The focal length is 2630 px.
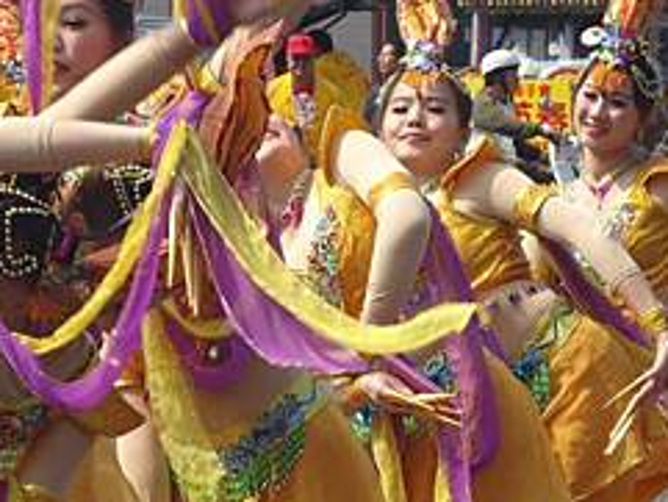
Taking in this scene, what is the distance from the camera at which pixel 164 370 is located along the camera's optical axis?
15.7ft

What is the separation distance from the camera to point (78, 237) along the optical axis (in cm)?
459

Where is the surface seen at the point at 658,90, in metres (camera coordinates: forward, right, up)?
(7.03, 0.85, 0.43)

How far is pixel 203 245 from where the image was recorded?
12.8ft

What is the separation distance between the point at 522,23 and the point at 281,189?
20.8 m

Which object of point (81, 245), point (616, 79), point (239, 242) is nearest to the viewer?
point (239, 242)

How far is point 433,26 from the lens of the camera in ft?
21.2

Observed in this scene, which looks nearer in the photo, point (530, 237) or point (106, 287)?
point (106, 287)

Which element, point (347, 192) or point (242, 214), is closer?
point (242, 214)

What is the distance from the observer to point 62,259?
15.1 ft

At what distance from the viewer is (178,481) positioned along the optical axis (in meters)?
5.17

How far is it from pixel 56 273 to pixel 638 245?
2.64 m

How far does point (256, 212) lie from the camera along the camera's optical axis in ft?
16.2

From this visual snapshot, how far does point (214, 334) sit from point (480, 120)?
650 centimetres

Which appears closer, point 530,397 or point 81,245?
point 81,245

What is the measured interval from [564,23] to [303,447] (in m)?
21.2

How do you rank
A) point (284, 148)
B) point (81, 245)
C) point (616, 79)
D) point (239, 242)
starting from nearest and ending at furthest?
point (239, 242) < point (81, 245) < point (284, 148) < point (616, 79)

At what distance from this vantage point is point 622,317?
6553 millimetres

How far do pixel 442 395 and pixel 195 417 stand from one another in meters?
0.81

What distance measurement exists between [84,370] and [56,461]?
351mm

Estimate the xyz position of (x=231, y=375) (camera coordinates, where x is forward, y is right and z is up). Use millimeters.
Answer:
(4917, -191, -233)

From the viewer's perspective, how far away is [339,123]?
5783 mm

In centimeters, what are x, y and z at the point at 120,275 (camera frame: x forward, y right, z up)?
(386, -31, -4)
